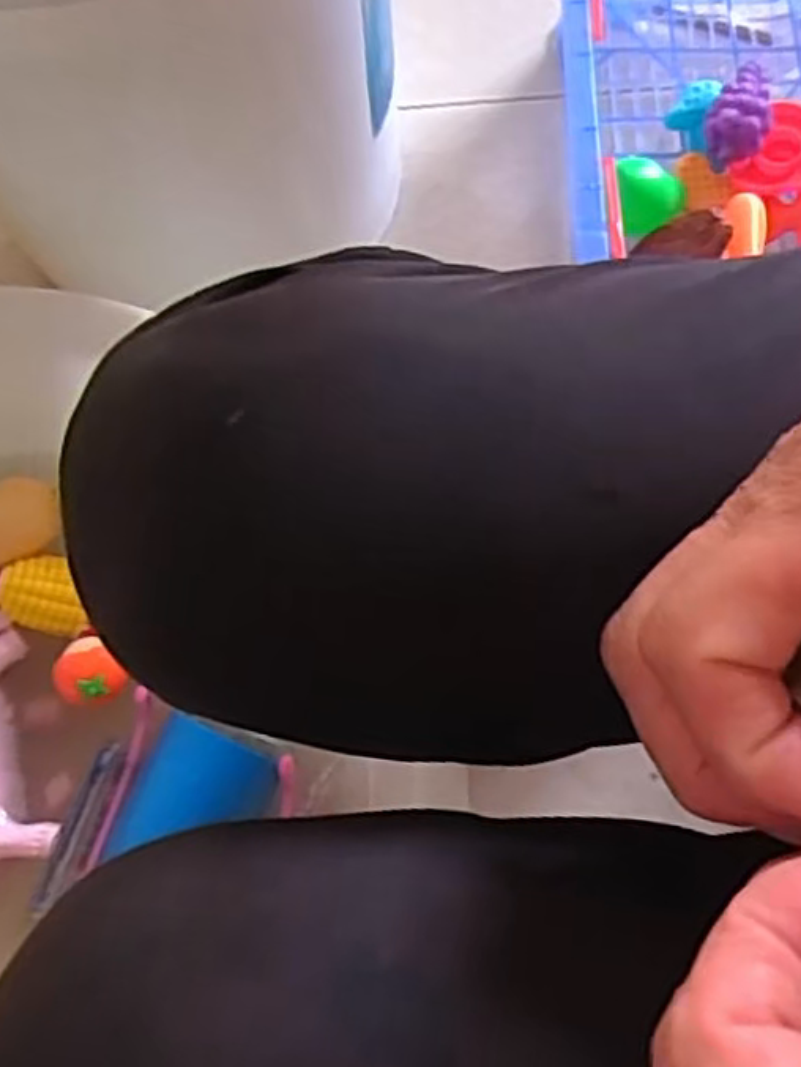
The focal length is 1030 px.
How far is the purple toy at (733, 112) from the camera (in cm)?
64.1
